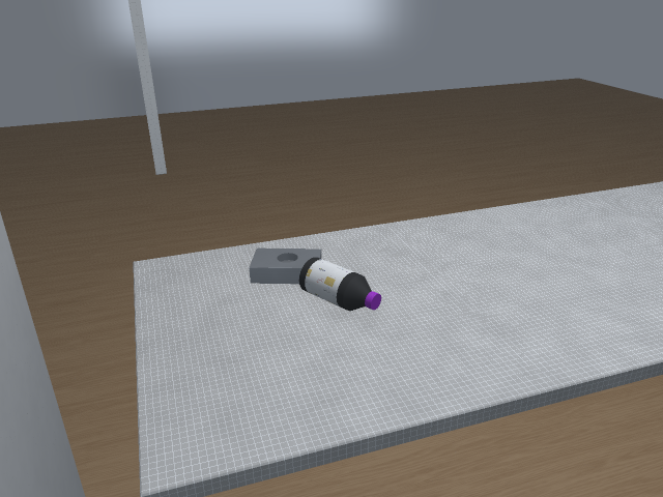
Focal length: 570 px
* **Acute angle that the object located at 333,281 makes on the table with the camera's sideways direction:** 41 deg
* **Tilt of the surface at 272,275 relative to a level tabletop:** 90 deg
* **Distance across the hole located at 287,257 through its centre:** 4.1 cm
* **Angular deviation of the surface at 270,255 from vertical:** 90 deg
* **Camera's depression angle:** 27 deg
